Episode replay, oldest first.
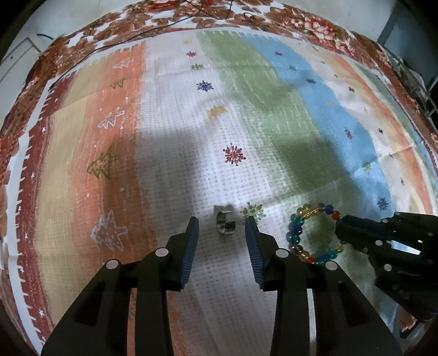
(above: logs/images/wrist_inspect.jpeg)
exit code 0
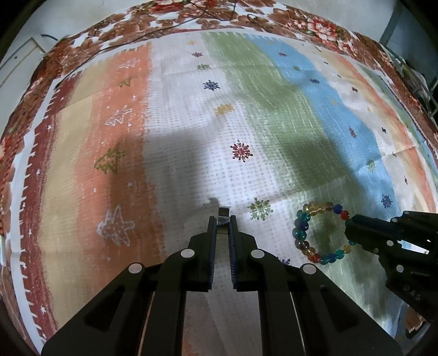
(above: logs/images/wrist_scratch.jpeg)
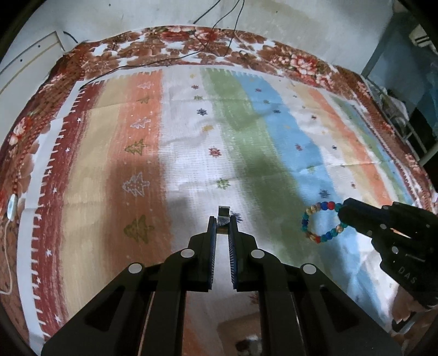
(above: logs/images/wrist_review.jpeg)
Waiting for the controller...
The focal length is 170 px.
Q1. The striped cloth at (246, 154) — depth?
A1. 0.302 m

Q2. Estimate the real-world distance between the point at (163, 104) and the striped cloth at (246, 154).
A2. 0.214 m

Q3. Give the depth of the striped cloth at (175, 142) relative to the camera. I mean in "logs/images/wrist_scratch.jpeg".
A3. 0.162 m

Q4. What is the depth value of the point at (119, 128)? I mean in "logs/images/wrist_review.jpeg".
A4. 0.274 m

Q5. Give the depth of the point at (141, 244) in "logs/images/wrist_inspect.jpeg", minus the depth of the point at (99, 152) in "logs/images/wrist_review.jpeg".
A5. -0.117 m

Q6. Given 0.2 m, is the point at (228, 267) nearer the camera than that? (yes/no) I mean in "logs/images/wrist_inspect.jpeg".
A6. yes

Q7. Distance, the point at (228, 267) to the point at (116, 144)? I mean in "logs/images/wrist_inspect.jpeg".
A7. 0.166 m

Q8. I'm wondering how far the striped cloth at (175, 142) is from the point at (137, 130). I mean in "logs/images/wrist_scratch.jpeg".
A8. 0.050 m

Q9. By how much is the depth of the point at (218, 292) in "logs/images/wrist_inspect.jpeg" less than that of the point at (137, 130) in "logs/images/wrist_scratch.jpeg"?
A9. 0.050 m

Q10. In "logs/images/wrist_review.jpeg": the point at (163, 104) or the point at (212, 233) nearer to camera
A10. the point at (212, 233)

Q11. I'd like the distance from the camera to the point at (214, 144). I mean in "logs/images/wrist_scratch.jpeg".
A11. 0.165 m

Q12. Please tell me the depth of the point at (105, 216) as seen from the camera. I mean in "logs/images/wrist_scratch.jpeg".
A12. 0.128 m

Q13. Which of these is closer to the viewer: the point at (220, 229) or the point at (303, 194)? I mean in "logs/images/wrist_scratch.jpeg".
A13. the point at (220, 229)

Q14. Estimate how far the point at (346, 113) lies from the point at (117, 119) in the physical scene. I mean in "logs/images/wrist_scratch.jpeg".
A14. 0.350 m

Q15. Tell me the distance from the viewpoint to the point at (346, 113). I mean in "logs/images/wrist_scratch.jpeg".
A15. 0.213 m

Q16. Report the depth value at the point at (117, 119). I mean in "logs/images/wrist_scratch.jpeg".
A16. 0.171 m

